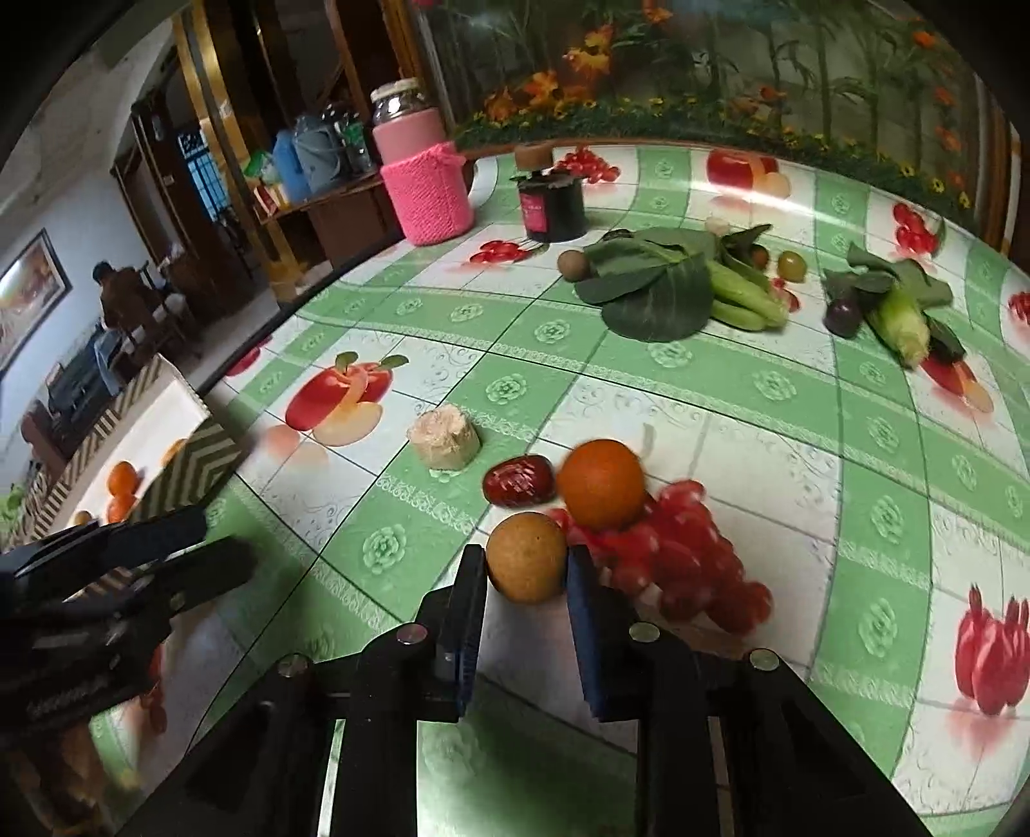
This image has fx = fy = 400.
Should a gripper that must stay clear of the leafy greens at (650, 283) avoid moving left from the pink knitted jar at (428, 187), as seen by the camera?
no
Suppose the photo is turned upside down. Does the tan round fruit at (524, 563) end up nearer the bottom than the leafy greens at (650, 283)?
no
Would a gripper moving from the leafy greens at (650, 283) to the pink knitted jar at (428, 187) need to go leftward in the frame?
yes
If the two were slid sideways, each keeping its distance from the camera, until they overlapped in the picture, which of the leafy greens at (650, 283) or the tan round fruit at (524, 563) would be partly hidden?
the leafy greens
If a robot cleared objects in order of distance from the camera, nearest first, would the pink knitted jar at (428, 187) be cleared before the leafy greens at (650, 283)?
no
